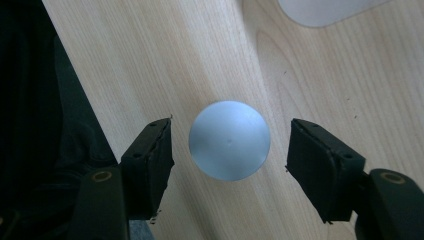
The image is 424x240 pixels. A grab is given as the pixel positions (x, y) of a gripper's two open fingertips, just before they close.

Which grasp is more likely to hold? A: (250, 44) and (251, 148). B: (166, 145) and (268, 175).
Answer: B

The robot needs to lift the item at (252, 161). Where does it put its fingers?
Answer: [[179, 149], [274, 117]]

